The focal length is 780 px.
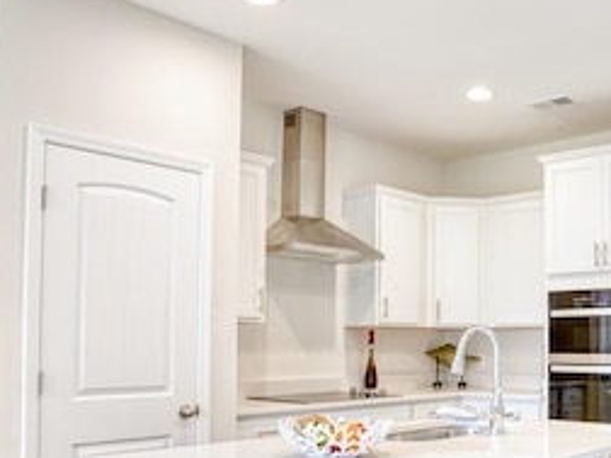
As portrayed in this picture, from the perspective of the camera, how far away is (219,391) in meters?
3.65

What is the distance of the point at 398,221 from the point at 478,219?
60cm

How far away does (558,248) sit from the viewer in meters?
4.59

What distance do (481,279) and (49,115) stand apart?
305cm

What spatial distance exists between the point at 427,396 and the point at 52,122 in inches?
103

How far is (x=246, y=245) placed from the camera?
441 cm

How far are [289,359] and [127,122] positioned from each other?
195 centimetres

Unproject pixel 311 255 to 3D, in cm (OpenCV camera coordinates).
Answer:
(5, 17, 473)

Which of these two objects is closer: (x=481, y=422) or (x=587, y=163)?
(x=481, y=422)

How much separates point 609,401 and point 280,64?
260 centimetres

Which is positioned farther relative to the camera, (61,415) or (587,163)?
(587,163)

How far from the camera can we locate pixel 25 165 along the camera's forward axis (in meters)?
3.25

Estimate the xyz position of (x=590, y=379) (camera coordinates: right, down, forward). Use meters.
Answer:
(1.67, 0.88, 4.30)

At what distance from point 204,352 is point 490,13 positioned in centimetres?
197

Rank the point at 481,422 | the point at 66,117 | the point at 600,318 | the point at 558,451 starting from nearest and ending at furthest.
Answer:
the point at 558,451
the point at 481,422
the point at 66,117
the point at 600,318

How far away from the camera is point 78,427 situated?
323 centimetres

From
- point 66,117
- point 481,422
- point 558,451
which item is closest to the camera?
point 558,451

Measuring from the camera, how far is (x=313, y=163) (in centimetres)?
501

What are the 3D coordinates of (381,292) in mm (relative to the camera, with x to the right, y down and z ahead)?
(509, 418, 5084)

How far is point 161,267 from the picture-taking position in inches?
140

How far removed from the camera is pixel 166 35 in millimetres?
3721

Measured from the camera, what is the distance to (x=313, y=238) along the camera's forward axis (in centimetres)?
455

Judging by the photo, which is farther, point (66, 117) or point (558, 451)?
point (66, 117)
